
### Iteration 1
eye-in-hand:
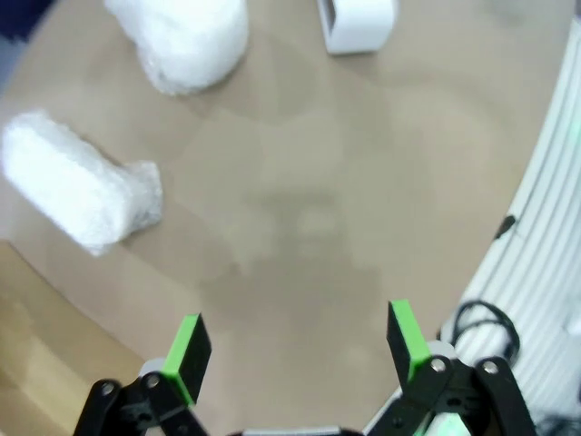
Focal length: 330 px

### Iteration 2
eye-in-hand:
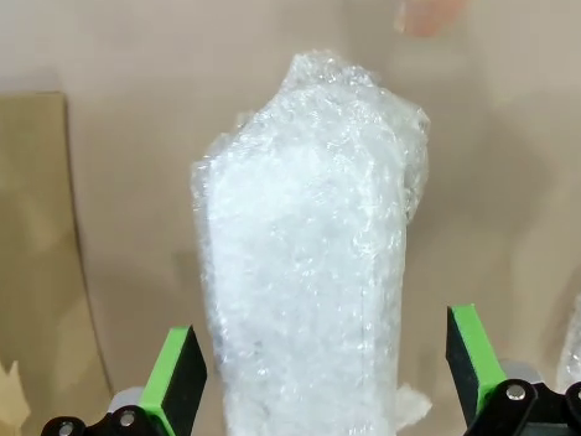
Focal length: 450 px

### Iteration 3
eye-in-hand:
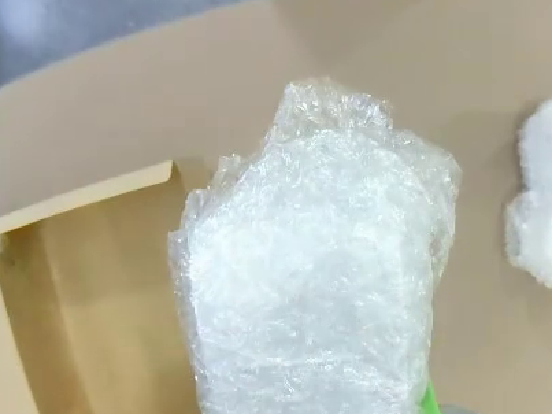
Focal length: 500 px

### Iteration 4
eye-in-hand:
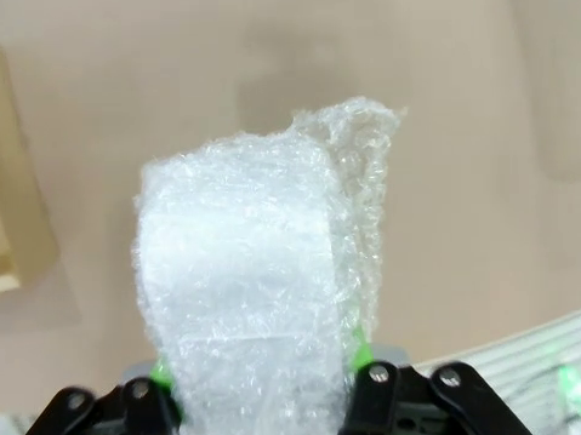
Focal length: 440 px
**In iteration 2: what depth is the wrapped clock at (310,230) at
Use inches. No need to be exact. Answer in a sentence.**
From the lens, the wrapped clock at (310,230) is about 4 inches away.

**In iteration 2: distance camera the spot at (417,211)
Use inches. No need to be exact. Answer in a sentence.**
The distance between the lens and the spot at (417,211) is 7 inches.

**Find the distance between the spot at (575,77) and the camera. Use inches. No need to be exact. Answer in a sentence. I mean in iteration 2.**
The spot at (575,77) appears at a camera distance of 6 inches.

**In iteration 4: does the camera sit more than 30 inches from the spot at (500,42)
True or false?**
False

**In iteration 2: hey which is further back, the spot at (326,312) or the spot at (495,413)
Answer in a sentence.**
Of the spot at (326,312) and the spot at (495,413), the camera is farther from the spot at (326,312).

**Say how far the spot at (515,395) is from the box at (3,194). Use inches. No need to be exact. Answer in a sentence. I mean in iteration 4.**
Measured point to point, the spot at (515,395) and the box at (3,194) are 32 inches apart.

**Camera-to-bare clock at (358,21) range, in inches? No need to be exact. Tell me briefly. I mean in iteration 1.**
The bare clock at (358,21) sits 9 inches from the camera.

